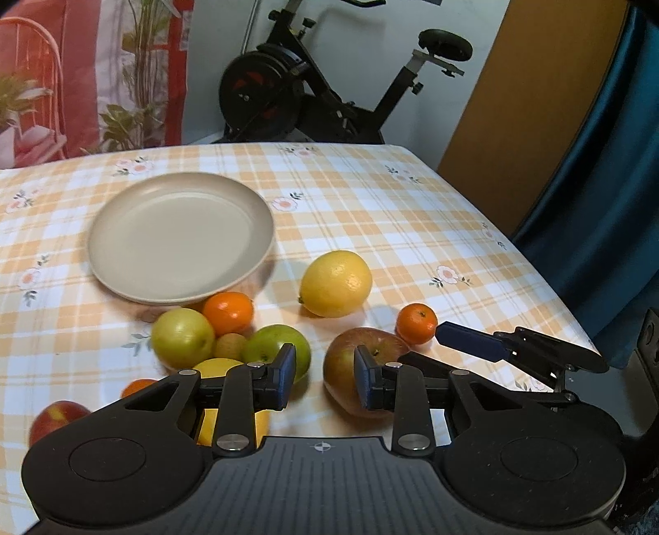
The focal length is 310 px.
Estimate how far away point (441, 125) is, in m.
1.23
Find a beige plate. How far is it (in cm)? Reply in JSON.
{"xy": [181, 239], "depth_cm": 29.4}
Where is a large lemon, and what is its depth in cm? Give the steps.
Location: (336, 284)
Edge pixels: (322, 317), (350, 251)
Span in the image = sqrt((350 - 322)^2 + (317 - 251)^2) = 72 px
Real span ≈ 6.0 cm
Depth = focal length * real span / span in the image = 310 * 6.0 / 72 = 25.8 cm
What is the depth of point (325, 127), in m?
1.23
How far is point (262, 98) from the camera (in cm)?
120.4
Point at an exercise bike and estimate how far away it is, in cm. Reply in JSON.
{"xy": [330, 91], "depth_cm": 97.4}
